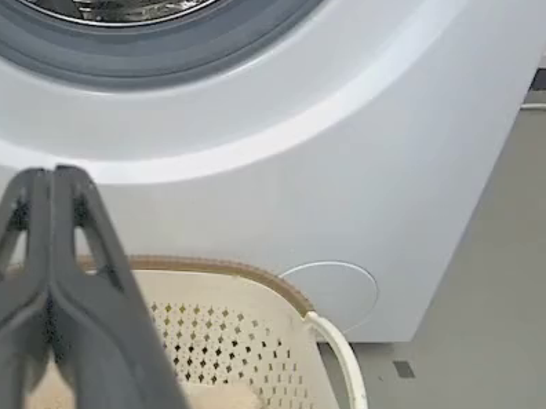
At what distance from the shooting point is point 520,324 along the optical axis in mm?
847

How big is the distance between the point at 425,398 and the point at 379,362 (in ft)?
0.170

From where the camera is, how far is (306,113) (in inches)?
21.71

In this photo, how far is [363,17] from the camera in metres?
0.516

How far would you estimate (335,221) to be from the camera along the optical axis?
0.614 m

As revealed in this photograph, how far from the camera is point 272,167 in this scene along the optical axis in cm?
56.0

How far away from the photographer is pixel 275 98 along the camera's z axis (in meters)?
0.539

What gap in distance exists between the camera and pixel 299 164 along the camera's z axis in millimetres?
564

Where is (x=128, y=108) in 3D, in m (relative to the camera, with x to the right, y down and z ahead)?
(-0.110, -0.074, 0.516)

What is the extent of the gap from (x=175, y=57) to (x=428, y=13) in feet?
0.590

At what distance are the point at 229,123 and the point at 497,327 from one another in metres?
0.440

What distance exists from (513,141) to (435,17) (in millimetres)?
671

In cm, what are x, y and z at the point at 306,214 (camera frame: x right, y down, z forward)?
(2.4, 0.8, 60.3)

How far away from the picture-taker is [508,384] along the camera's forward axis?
77.5 centimetres

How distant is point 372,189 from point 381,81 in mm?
100

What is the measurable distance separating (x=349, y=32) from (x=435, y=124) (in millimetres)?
102

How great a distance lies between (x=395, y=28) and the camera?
20.69 inches

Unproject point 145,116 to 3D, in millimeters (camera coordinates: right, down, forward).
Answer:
(-98, -68, 524)
